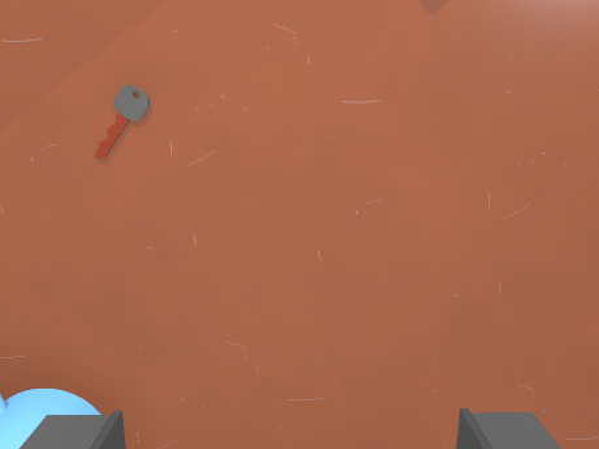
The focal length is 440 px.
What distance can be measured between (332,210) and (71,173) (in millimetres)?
160

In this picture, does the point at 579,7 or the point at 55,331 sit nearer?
the point at 579,7

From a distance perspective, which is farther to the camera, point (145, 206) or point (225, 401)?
point (225, 401)

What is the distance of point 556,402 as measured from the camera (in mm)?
304

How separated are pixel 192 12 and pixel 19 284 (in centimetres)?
19.9

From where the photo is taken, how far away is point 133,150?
0.265m

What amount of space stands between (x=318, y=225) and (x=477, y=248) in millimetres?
103

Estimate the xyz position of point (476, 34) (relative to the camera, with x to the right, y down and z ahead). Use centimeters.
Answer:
(10.3, -11.1, 25.5)

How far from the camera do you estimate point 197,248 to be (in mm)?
278

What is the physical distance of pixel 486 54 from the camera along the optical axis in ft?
0.844

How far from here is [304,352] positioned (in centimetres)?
29.3

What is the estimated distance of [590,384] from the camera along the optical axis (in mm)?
301

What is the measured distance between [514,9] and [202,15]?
0.179 meters

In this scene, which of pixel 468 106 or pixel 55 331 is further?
pixel 55 331

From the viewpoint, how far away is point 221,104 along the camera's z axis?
0.855ft

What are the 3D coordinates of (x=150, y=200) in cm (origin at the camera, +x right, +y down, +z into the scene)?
(-9.1, -1.5, 27.2)

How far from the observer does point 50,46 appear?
25.3cm

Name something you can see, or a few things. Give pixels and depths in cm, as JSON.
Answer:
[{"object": "key", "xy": [124, 114], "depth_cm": 25.8}, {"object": "mug", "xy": [13, 420], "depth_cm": 26.2}]
